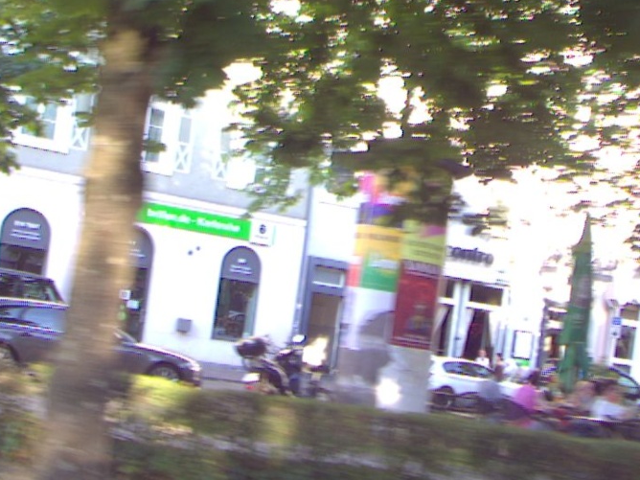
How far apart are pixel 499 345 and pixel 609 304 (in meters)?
4.66

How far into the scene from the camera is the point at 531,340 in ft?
107

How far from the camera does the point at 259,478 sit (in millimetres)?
6824

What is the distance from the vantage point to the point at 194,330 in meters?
27.7

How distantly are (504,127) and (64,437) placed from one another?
4.57 meters

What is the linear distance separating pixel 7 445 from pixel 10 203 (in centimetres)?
1928

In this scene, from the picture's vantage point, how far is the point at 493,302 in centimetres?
3319

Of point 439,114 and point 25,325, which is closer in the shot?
point 439,114

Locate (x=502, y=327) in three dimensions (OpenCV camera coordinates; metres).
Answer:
(6.29, 2.90, 32.29)

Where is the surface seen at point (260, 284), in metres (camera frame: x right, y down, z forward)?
(-1.80, 1.31, 28.57)

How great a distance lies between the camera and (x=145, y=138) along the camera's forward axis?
5.25 m

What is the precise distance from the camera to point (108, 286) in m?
5.11

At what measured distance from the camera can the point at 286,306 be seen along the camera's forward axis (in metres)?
28.8

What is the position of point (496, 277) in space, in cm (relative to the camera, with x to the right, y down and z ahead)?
(601, 124, 3199)

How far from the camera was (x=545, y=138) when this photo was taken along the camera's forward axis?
26.6 ft

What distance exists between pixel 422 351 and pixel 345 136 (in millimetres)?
4689

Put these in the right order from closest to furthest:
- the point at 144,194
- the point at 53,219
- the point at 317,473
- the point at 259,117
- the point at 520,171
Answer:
the point at 144,194, the point at 317,473, the point at 520,171, the point at 259,117, the point at 53,219

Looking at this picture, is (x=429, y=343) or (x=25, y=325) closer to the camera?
(x=429, y=343)

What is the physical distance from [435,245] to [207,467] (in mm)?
6689

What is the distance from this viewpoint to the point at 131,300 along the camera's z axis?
5.21m

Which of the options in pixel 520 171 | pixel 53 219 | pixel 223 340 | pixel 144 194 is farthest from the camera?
pixel 223 340

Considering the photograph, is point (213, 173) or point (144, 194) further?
point (213, 173)

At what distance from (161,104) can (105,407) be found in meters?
1.61
